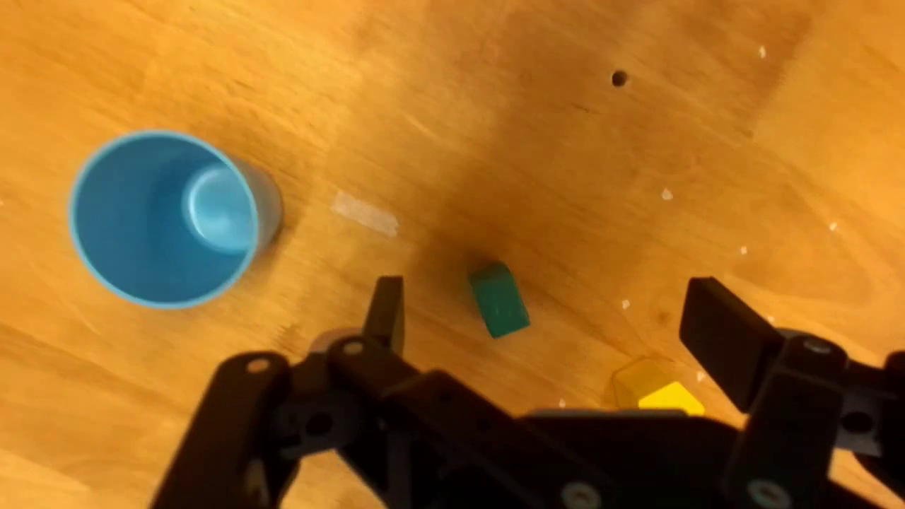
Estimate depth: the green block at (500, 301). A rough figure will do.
27 cm
